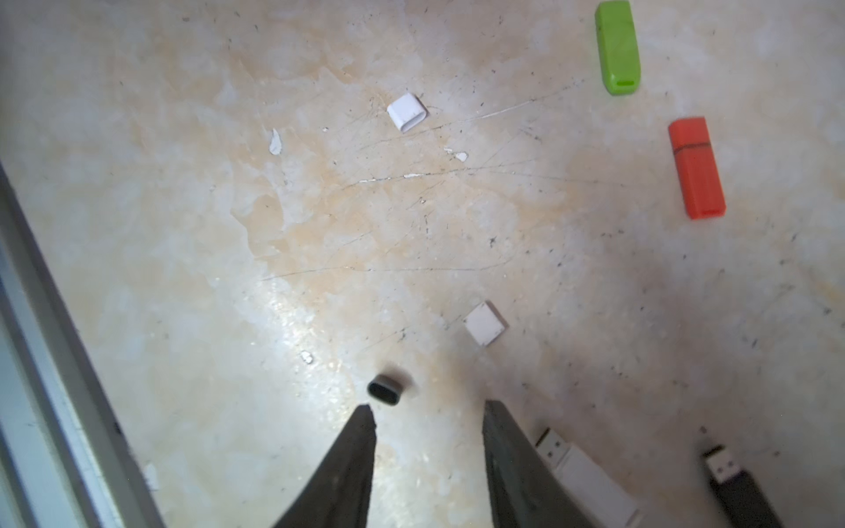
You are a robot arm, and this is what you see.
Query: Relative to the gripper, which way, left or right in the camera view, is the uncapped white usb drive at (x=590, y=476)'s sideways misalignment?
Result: right
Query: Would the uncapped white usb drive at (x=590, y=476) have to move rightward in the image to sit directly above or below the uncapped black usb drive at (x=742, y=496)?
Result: yes
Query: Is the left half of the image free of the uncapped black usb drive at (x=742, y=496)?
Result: yes
